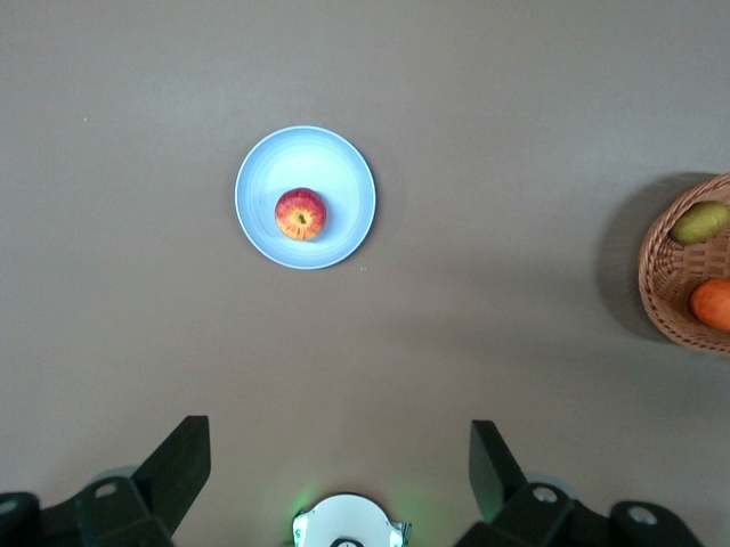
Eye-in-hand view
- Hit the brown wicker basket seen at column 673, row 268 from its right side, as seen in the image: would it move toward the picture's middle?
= yes
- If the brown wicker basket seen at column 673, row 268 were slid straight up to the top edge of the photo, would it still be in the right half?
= yes
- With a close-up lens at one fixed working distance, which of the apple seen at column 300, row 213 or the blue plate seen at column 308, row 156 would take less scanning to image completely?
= the apple
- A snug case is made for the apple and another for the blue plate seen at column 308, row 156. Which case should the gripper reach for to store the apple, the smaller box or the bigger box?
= the smaller box
